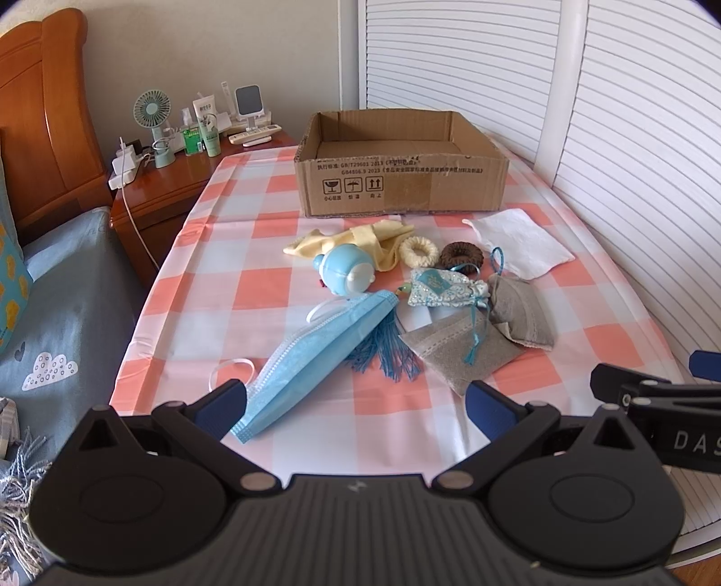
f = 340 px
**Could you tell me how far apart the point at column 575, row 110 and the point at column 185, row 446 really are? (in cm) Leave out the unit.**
62.3

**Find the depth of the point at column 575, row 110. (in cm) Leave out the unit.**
39.4

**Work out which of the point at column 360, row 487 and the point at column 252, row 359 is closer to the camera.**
point at column 360, row 487

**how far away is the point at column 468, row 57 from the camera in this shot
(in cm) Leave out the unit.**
57.1

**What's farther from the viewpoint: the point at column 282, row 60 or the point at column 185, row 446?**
point at column 282, row 60

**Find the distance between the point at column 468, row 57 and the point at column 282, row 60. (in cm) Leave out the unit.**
61.1

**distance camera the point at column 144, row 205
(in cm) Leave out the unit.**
59.3

